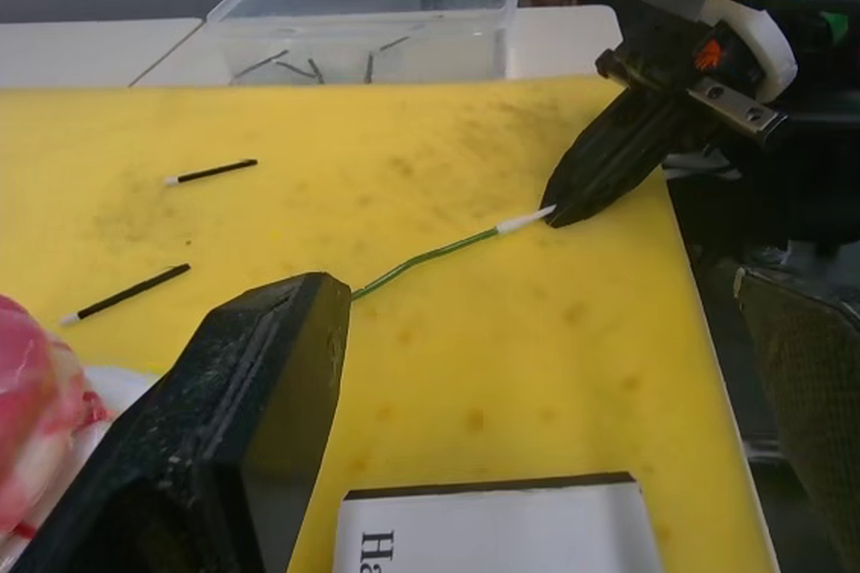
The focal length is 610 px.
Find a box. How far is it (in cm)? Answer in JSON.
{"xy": [552, 540], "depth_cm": 16.0}
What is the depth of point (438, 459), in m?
0.19
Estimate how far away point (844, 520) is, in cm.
7.2
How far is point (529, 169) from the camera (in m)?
0.31
